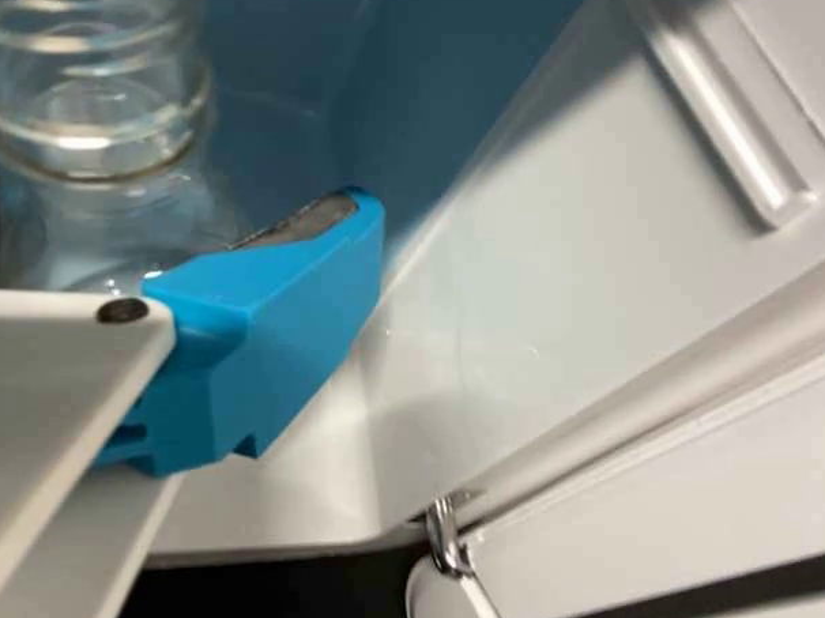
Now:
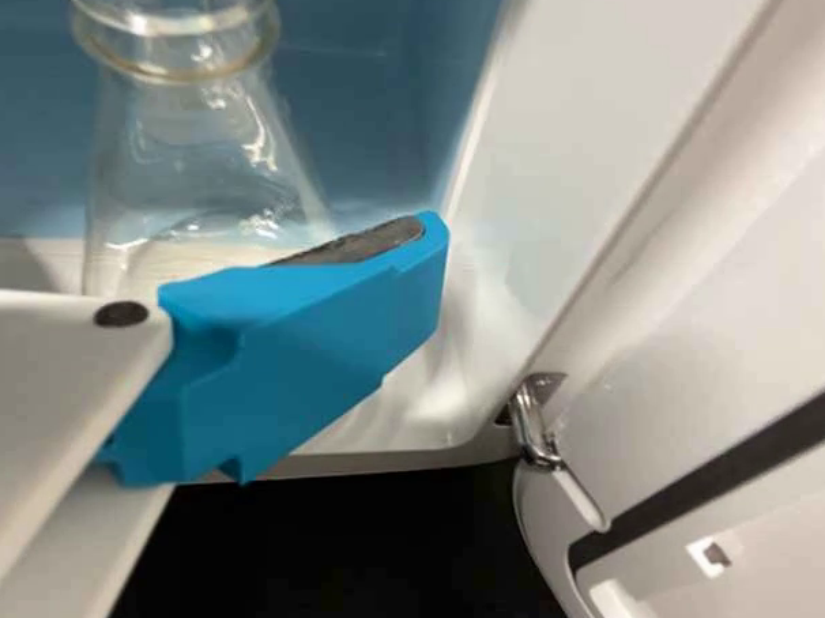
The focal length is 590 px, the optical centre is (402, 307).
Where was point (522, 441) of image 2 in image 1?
[435, 545]
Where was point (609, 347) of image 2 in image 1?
[539, 487]
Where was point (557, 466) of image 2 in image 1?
[466, 575]
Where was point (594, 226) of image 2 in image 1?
[556, 396]
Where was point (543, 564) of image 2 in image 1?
out of view
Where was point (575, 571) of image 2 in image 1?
out of view
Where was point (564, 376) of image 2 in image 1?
[483, 492]
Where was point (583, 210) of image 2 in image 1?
[545, 375]
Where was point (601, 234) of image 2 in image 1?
[562, 406]
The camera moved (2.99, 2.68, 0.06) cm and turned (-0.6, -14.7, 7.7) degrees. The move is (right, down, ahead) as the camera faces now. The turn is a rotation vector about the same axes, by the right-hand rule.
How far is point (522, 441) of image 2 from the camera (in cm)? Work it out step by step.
Match in image 1: (435, 545)
Lens distortion: small
Without the rotation = (435, 545) rotated by (0.6, 14.7, -7.7) degrees = (625, 534)
Disparity in x = 625 - 522 = 103 px
Pixels from centre = 625 - 402 = 223 px
Depth = (focal length · move right - pixels from centre · move ahead) / disparity = (590 · 2.99 - 223 · 0.06) / 103 = (1764.1 - 13.38) / 103 = 1750.72 / 103 = 17.0 cm
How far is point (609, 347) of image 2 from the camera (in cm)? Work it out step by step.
Match in image 1: (539, 487)
Lens distortion: small
Without the rotation = (539, 487) rotated by (0.6, 14.7, -7.7) degrees = (738, 466)
Disparity in x = 738 - 609 = 129 px
Pixels from centre = 738 - 402 = 336 px
Depth = (focal length · move right - pixels from centre · move ahead) / disparity = (590 · 2.99 - 336 · 0.06) / 129 = (1764.1 - 20.16) / 129 = 1743.94 / 129 = 13.5 cm
